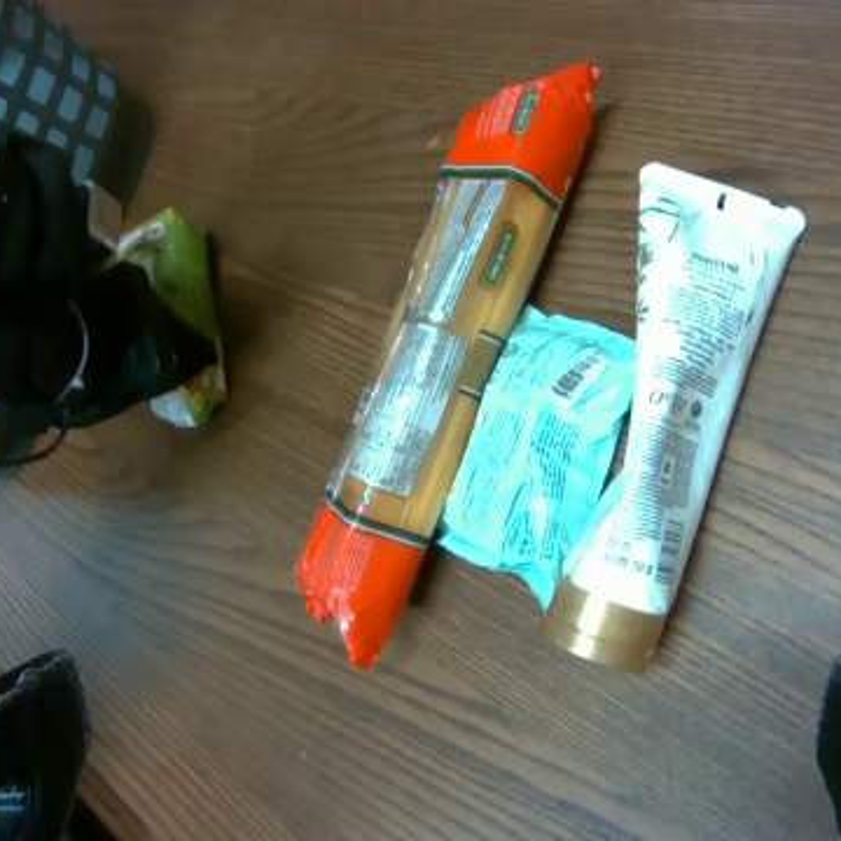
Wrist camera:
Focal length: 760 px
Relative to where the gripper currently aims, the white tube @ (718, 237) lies 0.111 m to the right and 0.009 m up.
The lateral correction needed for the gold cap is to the right.
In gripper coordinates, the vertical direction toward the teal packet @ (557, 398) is down.
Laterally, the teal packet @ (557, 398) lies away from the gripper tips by 0.048 m to the right.
